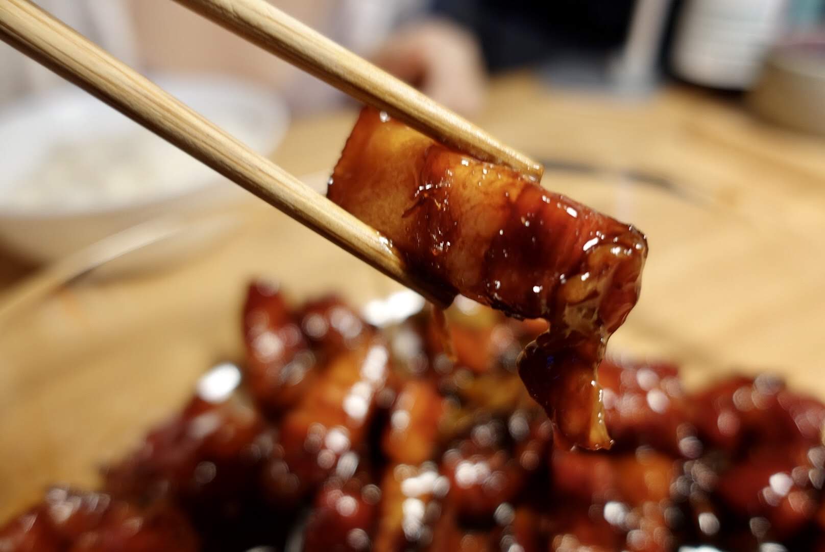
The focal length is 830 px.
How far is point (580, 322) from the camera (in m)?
0.109
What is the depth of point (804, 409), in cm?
15.4
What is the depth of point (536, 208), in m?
0.110
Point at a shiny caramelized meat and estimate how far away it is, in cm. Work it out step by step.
Position in the image: (502, 254)
Opposite edges: (356, 125), (604, 344)
Size in pixels = √((604 − 356)² + (344 − 125)²) = 331 px
Physical size ≈ 4.5 cm
Distance from the camera = focal length × physical size / size in pixels = 830 × 4.5 / 331 = 11.3 cm
